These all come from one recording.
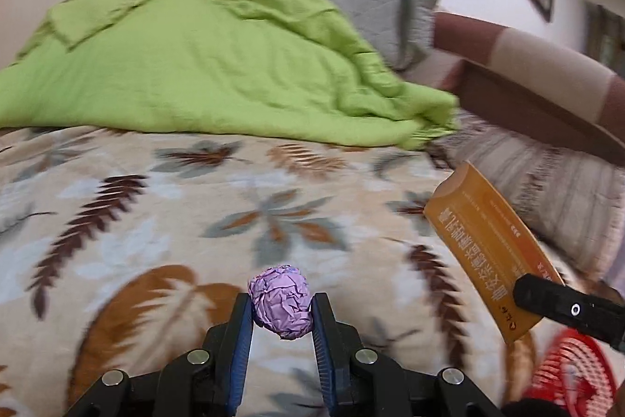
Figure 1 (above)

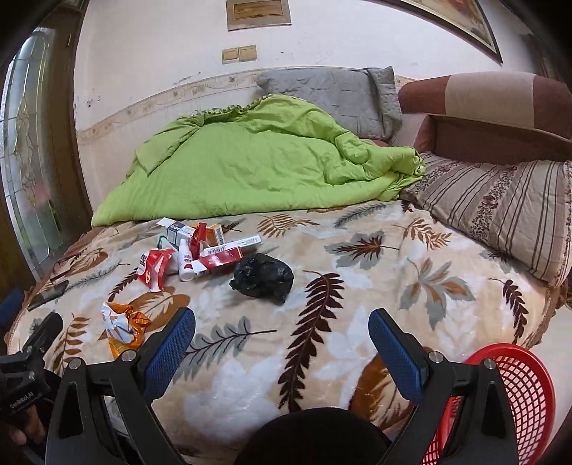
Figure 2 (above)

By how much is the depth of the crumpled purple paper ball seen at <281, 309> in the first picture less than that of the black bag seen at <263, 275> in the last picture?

6.7 in

